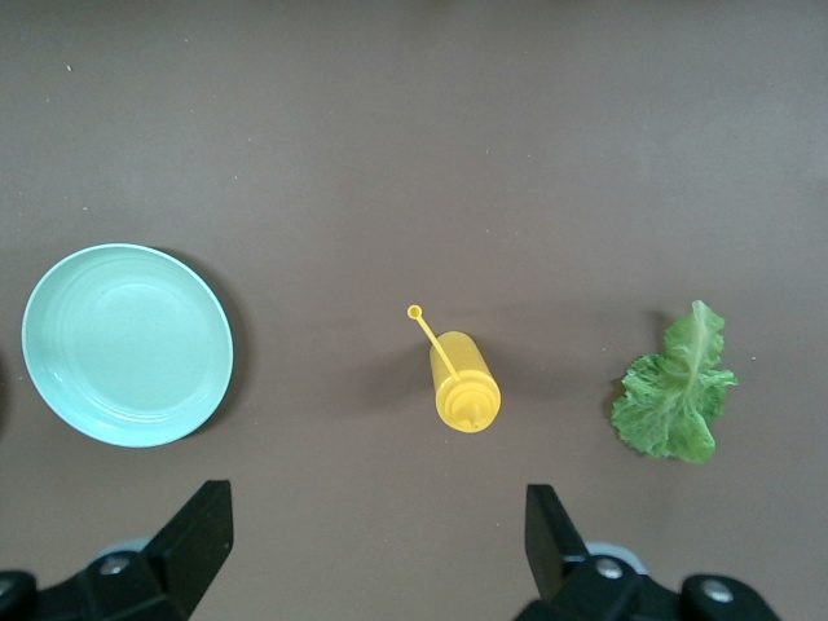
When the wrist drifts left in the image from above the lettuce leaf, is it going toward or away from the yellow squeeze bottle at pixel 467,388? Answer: Toward.
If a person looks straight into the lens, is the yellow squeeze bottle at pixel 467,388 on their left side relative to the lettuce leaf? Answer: No.
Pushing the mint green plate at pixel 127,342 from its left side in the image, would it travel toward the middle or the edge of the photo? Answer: The middle.
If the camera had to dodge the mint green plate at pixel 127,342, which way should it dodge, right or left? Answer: Right.
